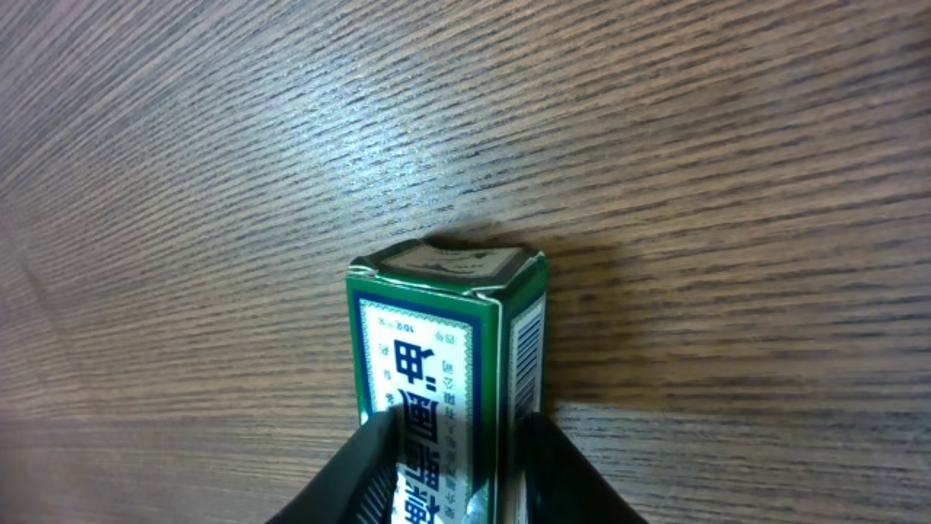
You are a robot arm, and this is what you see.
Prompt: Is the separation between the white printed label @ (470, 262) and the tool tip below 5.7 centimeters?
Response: Yep.

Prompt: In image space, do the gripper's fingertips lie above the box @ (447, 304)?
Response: Nope.

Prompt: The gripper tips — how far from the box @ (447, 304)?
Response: approx 33 millimeters

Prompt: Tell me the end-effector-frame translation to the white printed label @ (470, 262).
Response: Right: 2 millimeters, up: 34 millimeters, forward: 10 millimeters.

